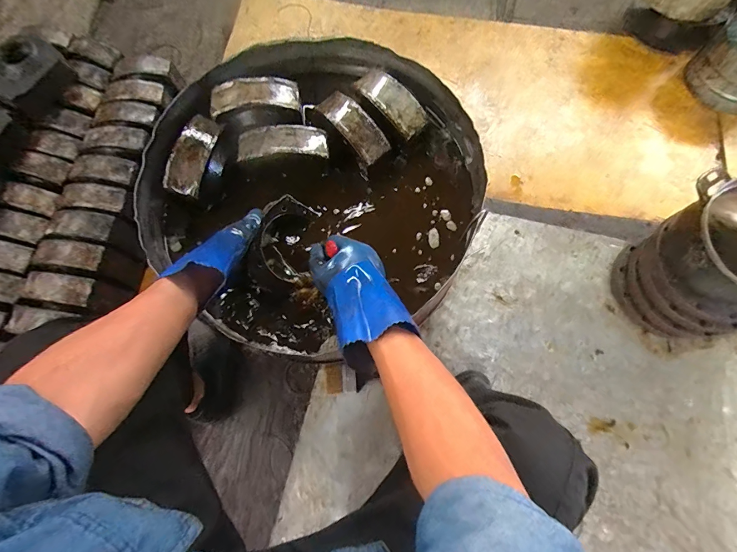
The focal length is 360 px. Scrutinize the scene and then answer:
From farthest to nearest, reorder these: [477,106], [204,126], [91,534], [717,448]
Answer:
[477,106] > [717,448] > [204,126] > [91,534]

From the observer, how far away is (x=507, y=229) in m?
0.982

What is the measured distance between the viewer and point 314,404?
866 millimetres

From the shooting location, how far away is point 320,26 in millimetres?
1270

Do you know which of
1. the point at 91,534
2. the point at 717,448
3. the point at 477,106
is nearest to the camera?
the point at 91,534

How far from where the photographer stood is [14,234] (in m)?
0.851

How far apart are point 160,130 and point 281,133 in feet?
0.723

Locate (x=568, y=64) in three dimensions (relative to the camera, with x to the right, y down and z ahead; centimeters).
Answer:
(66.3, -70.1, 120.2)

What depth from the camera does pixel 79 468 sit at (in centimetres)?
31.4

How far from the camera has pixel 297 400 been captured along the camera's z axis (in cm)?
88.7

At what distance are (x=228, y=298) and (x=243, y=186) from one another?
0.710 feet

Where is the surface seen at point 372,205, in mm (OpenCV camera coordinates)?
(7, -131, 672)

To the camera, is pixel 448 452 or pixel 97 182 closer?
pixel 448 452

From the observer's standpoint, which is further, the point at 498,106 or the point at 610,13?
the point at 610,13

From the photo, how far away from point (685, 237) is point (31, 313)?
141.4 cm

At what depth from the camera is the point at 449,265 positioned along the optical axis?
24.74 inches

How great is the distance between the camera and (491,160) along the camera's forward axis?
109.9 cm

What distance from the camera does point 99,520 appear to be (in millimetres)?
271

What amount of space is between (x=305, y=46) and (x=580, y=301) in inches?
34.26

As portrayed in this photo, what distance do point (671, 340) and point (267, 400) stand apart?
1.012 m

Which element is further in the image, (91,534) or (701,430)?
(701,430)

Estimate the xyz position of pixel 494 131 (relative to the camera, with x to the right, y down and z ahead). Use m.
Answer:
(0.391, -0.448, 1.125)

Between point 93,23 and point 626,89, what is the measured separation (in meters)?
1.657
